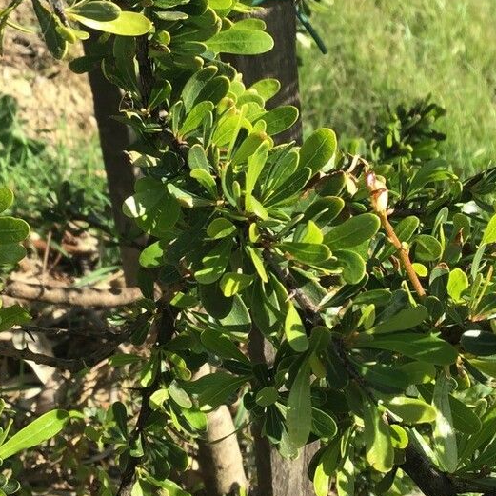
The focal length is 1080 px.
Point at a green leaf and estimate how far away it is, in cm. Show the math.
Pixel: (444, 426)
Opposite edges: (441, 372), (447, 472)
Apparent size = sqrt((447 - 441)^2 + (472 - 372)^2) = 100 px
Physical size: about 4.4 cm
Distance = focal length * physical size / apparent size = 1080 * 4.4 / 100 = 47.5 cm
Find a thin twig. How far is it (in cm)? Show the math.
Pixel: (389, 230)
Opposite edges: (367, 172), (422, 298)
Apparent size = sqrt((422 - 367)^2 + (298 - 172)^2) = 137 px
Physical size: about 6.5 cm
Distance = focal length * physical size / apparent size = 1080 * 6.5 / 137 = 51.2 cm
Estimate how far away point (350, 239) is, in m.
0.48
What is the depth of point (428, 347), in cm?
45.8
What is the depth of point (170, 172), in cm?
52.1
